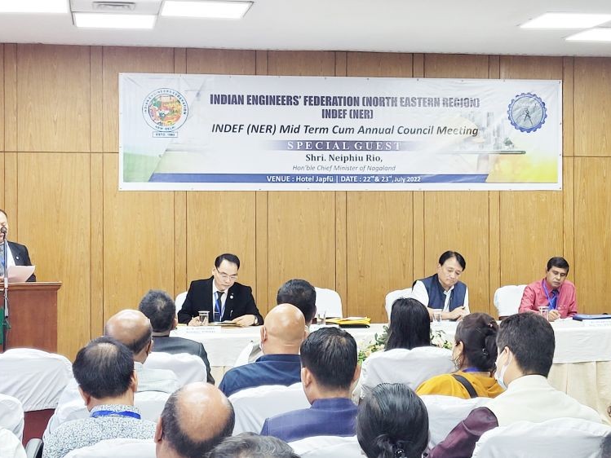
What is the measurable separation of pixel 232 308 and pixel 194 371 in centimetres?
281

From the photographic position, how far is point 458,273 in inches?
286

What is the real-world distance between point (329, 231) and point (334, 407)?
5.38m

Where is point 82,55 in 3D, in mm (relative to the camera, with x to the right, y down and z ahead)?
(-2093, -1629, 7697)

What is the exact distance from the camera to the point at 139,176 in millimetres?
7801

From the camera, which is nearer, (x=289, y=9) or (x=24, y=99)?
(x=289, y=9)

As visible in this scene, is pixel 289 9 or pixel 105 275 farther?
pixel 105 275

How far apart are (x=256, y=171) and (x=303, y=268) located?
1069 millimetres

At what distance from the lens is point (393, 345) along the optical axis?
4.41m

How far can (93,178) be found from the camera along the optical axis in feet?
25.4

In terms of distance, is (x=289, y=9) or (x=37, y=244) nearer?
(x=289, y=9)

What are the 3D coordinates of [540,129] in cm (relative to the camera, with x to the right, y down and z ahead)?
(243, -103, 854)

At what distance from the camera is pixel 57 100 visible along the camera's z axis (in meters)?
7.67

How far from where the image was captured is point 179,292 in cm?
795

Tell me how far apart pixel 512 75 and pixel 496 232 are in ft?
5.35

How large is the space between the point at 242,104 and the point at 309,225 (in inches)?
53.3

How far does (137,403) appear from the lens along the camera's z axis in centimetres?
303

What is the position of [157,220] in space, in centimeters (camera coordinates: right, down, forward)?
(-142, -8, 785)

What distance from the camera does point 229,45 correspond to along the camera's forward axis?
25.5 ft

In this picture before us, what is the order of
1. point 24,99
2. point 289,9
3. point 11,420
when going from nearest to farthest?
point 11,420
point 289,9
point 24,99

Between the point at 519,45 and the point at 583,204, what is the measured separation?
6.15 feet

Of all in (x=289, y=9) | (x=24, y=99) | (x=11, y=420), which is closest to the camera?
(x=11, y=420)

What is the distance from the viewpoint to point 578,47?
8.14m
